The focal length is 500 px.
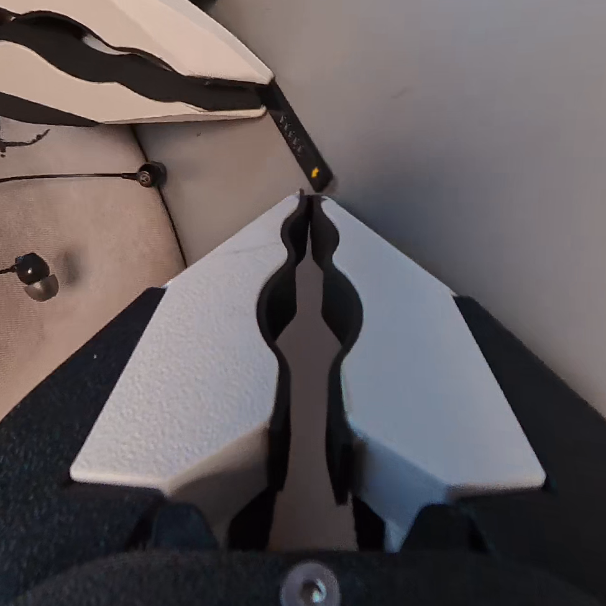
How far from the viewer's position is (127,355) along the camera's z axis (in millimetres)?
84

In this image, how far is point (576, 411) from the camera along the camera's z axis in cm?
7.4

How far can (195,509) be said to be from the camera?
0.209ft

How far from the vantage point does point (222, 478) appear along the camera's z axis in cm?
7.1

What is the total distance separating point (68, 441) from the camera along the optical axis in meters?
0.072

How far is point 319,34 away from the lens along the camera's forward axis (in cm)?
14.0

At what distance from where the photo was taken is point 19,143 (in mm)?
260

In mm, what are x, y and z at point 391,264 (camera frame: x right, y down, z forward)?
(18, -9, 103)

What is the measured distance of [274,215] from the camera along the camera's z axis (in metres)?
0.117

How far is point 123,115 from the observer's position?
0.572 feet

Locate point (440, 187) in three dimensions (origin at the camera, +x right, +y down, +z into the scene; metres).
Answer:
(0.034, -0.030, 0.121)
